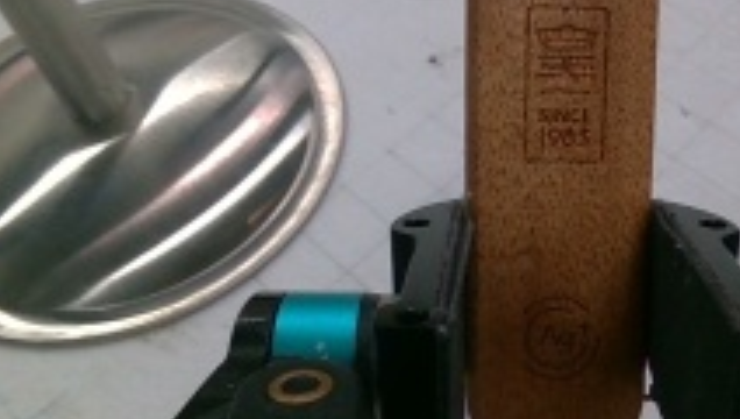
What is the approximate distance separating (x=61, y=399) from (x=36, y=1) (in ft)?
0.350

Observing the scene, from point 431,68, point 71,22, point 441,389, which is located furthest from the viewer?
point 431,68

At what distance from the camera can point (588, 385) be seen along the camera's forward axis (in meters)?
0.091

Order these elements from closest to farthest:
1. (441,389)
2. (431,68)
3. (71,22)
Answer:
(441,389), (71,22), (431,68)

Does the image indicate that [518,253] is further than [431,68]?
No

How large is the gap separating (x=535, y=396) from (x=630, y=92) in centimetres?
3.9

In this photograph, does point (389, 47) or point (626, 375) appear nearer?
point (626, 375)

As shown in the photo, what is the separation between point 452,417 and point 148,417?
0.510ft

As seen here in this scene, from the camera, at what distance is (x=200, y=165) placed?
253mm

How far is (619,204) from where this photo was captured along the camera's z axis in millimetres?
87

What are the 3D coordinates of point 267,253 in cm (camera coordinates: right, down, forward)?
(-3.0, 1.3, 23.3)

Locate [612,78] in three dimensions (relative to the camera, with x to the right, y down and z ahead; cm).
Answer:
(2.8, -1.5, 8.6)

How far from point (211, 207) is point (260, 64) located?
0.061 m

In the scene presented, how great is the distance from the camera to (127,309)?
228mm

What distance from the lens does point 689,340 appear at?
76mm

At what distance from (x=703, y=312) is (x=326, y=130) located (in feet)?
0.637

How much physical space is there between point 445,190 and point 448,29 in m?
0.073

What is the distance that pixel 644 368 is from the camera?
9.1cm

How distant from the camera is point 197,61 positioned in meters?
0.280

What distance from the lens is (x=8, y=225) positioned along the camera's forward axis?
0.817 feet

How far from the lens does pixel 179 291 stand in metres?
0.229

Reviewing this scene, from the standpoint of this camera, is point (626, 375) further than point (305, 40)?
No

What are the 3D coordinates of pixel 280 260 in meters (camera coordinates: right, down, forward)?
(-0.026, 0.015, 0.234)
